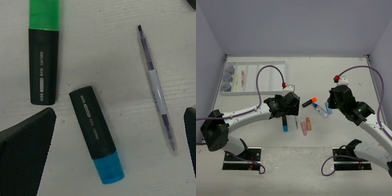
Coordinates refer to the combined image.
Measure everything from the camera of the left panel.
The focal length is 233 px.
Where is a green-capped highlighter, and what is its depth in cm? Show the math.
Position in the image: (43, 48)
Edge pixels: (29, 48), (58, 49)
Apparent size = sqrt((58 - 29)^2 + (49 - 48)^2) = 29 px
Real size: about 2.6 cm
Depth = focal length * real size / apparent size = 233 * 2.6 / 29 = 20.9 cm
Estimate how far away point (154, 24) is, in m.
0.23
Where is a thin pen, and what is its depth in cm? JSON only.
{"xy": [155, 87], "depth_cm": 24.1}
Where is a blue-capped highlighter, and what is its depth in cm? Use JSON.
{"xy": [95, 133], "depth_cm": 23.2}
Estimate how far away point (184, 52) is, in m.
0.24
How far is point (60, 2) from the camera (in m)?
0.22
